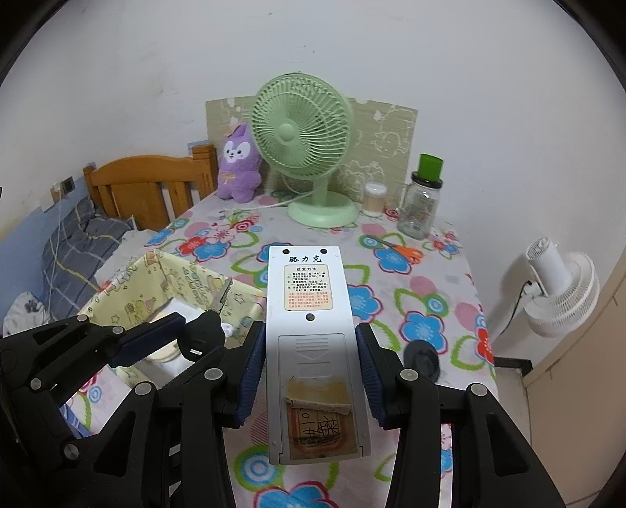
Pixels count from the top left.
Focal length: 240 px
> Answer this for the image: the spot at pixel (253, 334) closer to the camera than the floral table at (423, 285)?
Yep.
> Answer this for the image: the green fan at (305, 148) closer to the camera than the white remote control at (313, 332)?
Nope.
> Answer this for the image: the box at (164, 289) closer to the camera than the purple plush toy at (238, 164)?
Yep.
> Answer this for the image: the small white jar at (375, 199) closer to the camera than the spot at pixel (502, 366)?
Yep.
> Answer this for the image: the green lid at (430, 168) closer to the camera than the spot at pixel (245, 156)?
Yep.
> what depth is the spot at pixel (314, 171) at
About 44.2 centimeters.
